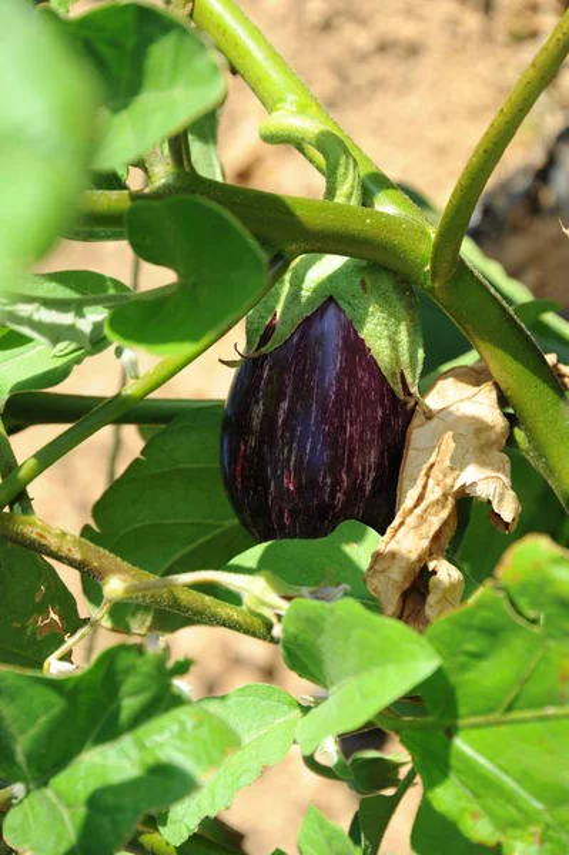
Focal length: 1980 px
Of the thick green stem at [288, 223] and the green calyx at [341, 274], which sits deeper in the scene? the green calyx
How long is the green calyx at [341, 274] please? 12.8 centimeters
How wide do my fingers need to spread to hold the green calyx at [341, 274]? 6.1 centimeters
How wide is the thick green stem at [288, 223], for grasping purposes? 2.1 centimeters
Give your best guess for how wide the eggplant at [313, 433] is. 7.5 centimeters
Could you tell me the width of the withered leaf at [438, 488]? 5.0 centimeters
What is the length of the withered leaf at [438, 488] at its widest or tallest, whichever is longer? 10.7 centimeters
